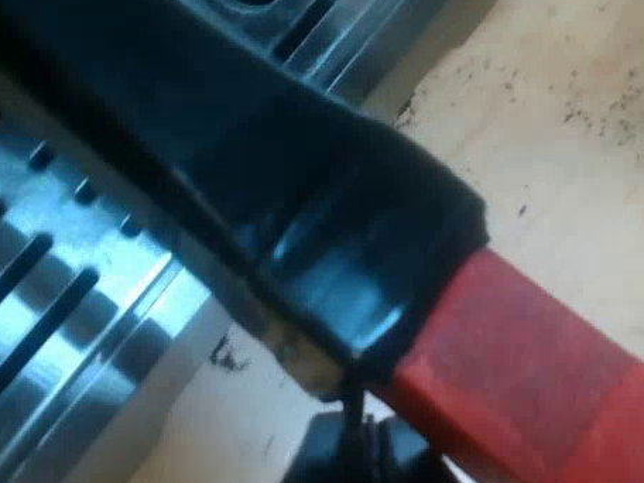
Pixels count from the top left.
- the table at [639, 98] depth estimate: 346 millimeters
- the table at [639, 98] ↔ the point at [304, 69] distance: 156 millimeters
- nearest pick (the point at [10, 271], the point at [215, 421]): The point at [10, 271]
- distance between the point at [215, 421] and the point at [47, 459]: 71 millimeters
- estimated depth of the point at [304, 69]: 265 millimeters
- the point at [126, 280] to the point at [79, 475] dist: 54 millimeters
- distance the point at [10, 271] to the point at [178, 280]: 44 millimeters
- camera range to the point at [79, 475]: 233 millimeters
